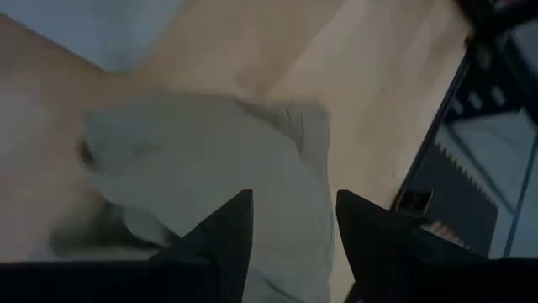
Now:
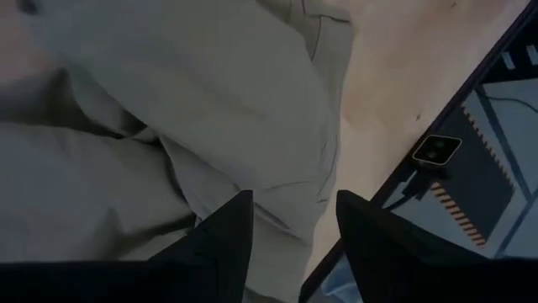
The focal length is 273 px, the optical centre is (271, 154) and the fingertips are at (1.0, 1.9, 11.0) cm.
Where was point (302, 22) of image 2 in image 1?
[289, 125]
